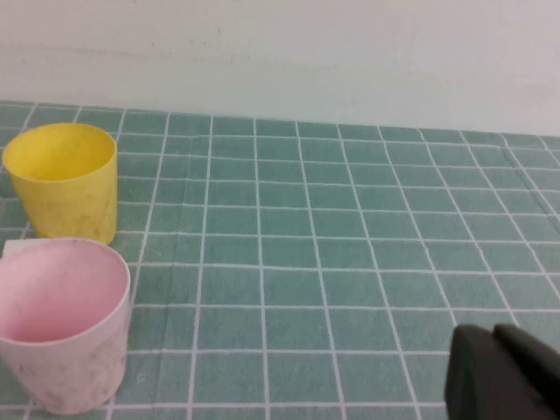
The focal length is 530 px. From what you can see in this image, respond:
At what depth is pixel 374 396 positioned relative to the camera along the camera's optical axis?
36.3 cm

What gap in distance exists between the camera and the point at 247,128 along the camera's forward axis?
0.624m

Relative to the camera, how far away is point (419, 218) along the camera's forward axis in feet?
1.719

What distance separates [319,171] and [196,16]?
211 mm

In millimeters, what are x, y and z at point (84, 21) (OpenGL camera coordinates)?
(-200, 208, -565)

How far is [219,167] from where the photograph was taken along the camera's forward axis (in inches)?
21.90

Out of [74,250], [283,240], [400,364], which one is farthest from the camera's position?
[283,240]

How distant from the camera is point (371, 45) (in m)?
0.594

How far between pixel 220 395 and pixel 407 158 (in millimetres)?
367

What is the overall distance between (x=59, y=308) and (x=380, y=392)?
0.726ft

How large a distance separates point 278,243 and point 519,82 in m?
0.376

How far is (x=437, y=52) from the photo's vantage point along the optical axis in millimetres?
604

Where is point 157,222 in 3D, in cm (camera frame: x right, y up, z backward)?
(-10.5, -0.5, -47.8)

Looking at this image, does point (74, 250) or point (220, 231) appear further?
point (220, 231)

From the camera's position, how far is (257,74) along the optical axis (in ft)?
2.005

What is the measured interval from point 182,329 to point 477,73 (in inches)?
18.04

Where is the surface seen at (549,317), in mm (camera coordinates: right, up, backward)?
(226, -82, -438)

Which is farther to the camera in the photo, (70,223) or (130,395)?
(70,223)

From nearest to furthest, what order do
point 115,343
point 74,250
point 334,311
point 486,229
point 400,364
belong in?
point 115,343, point 74,250, point 400,364, point 334,311, point 486,229

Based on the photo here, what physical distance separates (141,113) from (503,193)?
0.416 meters

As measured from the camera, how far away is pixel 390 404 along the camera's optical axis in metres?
0.360

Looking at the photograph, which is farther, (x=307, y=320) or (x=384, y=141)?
(x=384, y=141)

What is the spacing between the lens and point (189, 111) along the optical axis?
2.089 feet
